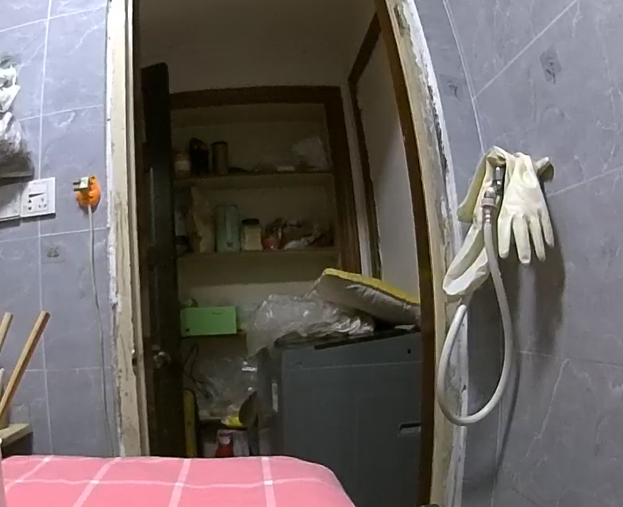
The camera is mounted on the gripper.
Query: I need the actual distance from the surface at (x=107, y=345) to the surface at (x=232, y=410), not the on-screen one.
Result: about 131.8 centimetres
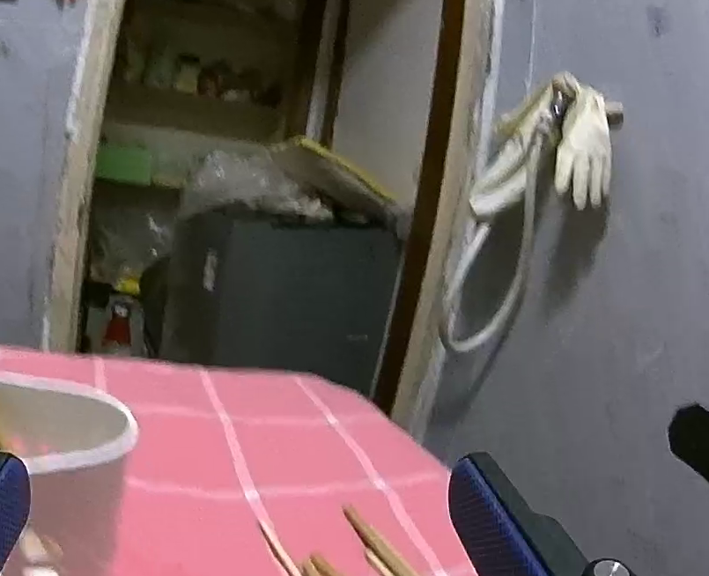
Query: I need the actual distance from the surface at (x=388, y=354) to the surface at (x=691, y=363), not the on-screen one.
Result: about 67.4 centimetres
